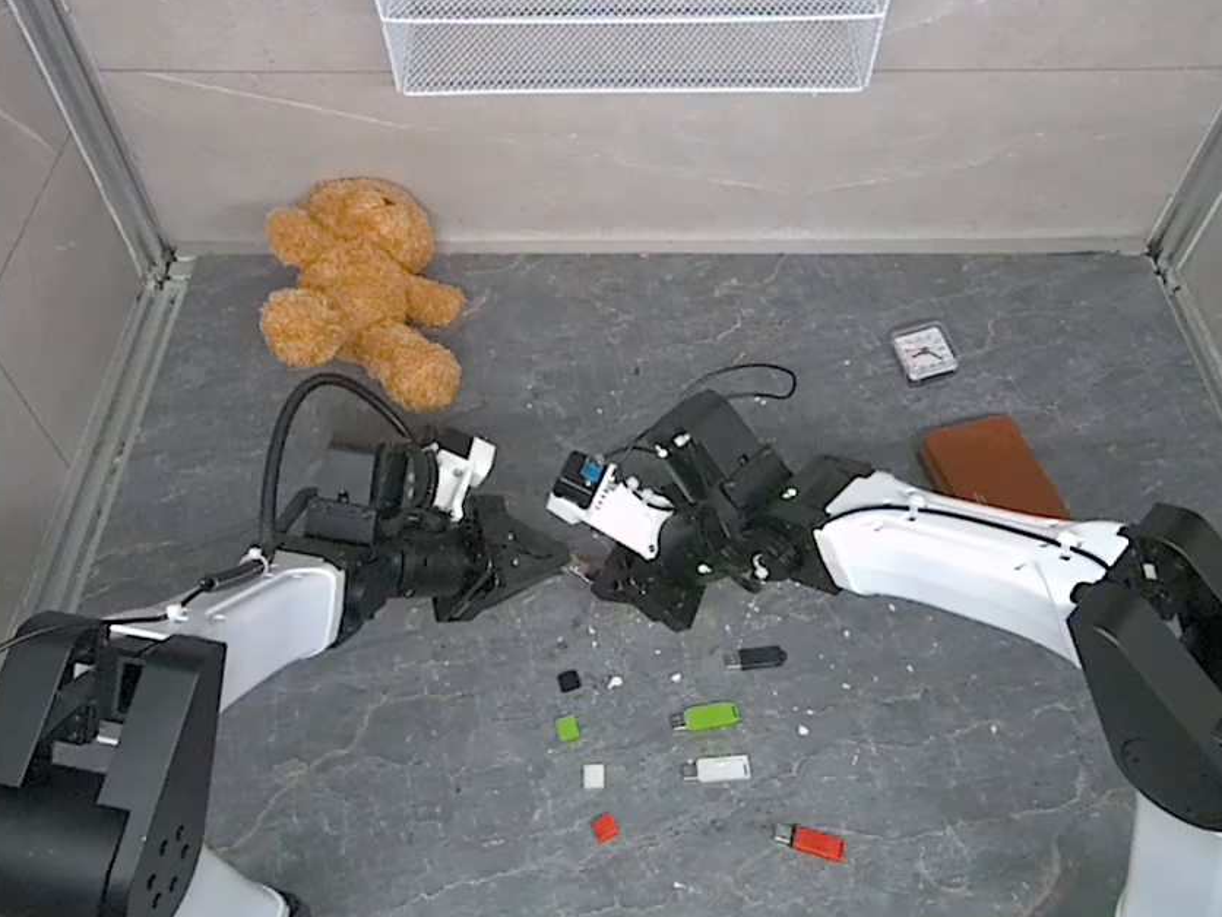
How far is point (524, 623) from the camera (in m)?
0.94
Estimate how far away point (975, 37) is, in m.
1.06
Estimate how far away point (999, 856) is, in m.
0.82
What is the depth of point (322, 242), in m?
1.09
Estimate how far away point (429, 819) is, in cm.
83.7
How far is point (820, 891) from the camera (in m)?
0.80
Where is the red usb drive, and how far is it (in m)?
(801, 838), 0.826 m
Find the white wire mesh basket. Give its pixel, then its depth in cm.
(458, 13), 95.3 cm
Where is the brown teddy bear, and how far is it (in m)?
(358, 249), 1.113 m
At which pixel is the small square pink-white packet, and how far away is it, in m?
(927, 353), 1.112 m
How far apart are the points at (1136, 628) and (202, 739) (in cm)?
42.5
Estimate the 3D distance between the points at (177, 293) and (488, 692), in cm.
60.8
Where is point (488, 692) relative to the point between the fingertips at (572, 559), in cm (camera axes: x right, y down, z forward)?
-7.2, 11.8, 2.6
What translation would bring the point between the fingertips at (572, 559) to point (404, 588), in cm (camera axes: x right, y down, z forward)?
-12.3, 0.6, -7.8
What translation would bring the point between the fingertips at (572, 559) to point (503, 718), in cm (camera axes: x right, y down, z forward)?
-5.8, 13.5, 1.0
